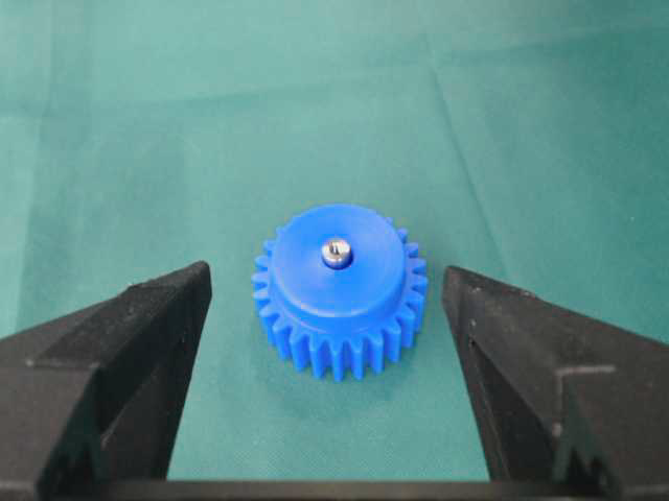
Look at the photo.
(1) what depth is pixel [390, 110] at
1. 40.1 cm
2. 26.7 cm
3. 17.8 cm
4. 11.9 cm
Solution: 1
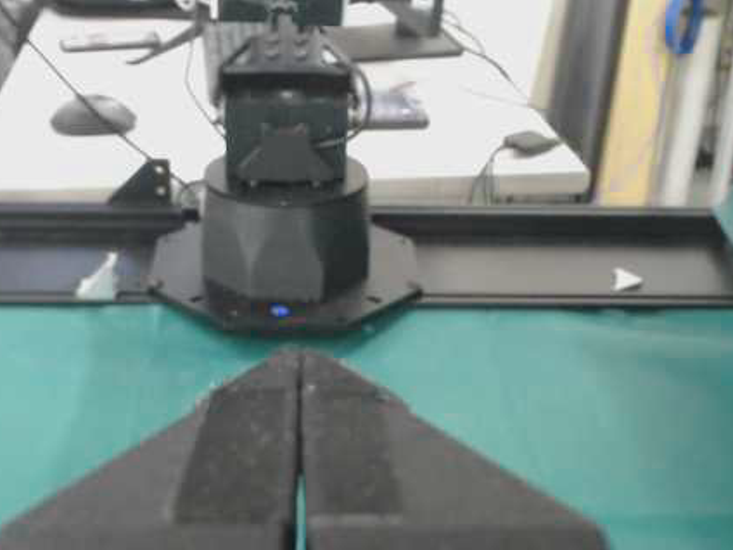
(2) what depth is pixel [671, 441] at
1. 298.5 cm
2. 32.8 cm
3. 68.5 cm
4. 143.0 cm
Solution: 3
